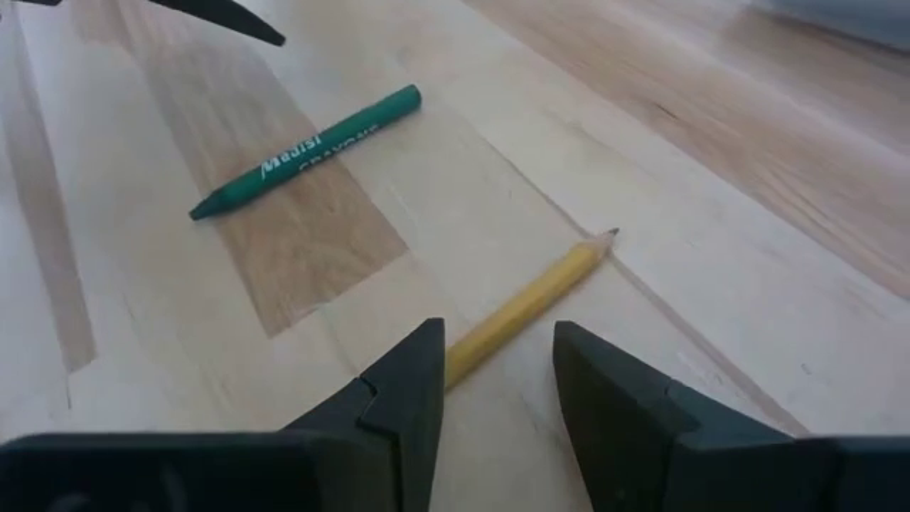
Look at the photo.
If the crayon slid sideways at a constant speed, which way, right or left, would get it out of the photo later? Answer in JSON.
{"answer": "right"}
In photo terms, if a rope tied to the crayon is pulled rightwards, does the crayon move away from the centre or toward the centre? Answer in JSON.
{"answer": "toward the centre"}
